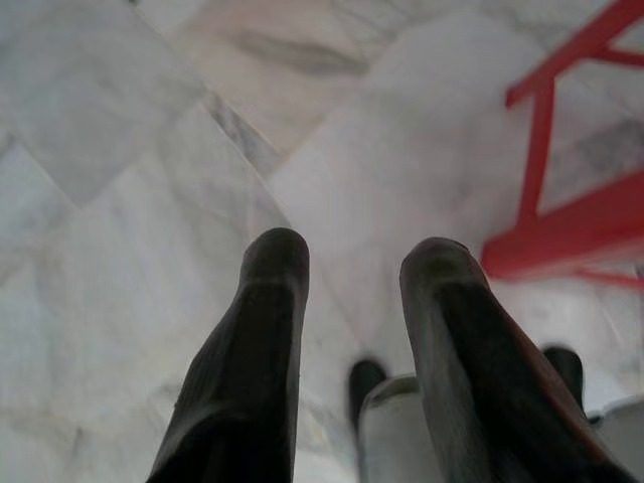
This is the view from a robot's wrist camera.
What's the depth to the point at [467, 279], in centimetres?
8.0 cm.
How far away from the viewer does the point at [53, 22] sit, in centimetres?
85.1 cm.
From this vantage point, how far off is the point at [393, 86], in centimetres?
71.7 cm.
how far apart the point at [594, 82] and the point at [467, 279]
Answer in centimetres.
80.1 cm.
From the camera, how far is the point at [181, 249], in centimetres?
70.0 cm.
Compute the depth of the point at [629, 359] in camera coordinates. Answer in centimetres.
62.7 cm.
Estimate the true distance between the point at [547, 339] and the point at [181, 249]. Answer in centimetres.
61.3 cm.
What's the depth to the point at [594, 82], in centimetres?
69.4 cm.
